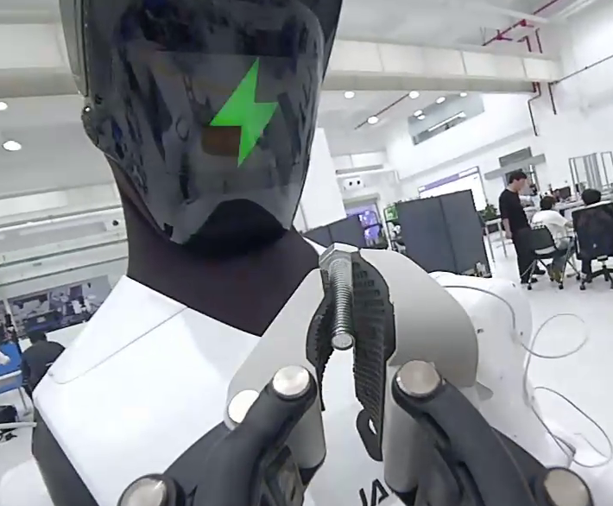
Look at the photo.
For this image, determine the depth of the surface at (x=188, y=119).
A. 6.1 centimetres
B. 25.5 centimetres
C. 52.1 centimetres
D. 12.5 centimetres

B

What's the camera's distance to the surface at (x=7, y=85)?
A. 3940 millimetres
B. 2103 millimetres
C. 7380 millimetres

A

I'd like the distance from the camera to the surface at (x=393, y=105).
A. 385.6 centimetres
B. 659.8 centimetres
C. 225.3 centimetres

B

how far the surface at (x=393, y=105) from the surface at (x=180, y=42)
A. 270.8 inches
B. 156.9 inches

A

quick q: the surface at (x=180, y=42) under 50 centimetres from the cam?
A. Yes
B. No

A

